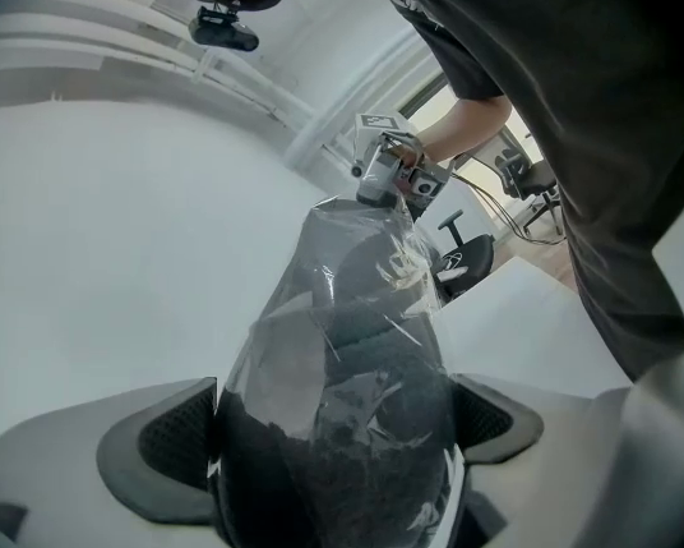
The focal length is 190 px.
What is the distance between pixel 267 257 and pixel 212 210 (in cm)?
25.6

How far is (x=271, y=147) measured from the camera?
1728 mm

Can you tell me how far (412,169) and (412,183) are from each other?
0.062 feet

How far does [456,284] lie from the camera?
1129mm

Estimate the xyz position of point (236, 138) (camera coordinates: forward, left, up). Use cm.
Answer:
(121.9, 80.3, 106.8)

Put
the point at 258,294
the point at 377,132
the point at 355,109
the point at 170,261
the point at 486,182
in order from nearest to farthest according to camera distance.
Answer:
the point at 377,132, the point at 170,261, the point at 258,294, the point at 355,109, the point at 486,182

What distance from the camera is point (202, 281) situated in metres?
0.40

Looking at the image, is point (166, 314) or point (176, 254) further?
point (176, 254)

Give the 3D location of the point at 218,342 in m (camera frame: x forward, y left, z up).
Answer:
(0.340, 0.254, -0.141)

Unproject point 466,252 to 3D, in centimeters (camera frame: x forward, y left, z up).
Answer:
(126.9, -90.2, 16.5)

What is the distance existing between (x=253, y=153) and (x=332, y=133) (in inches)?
32.36

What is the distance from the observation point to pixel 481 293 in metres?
0.44

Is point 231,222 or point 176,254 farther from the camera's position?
point 231,222

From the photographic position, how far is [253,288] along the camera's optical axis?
50.4 cm

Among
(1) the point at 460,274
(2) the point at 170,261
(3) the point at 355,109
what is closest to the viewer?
(2) the point at 170,261

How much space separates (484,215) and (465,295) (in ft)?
5.54

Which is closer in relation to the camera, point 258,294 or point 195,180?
point 258,294

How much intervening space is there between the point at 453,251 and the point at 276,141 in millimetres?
2168

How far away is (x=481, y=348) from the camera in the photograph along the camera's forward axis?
331mm

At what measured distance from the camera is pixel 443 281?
120.6 cm

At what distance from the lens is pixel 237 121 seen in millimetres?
1596

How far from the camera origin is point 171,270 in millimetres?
349
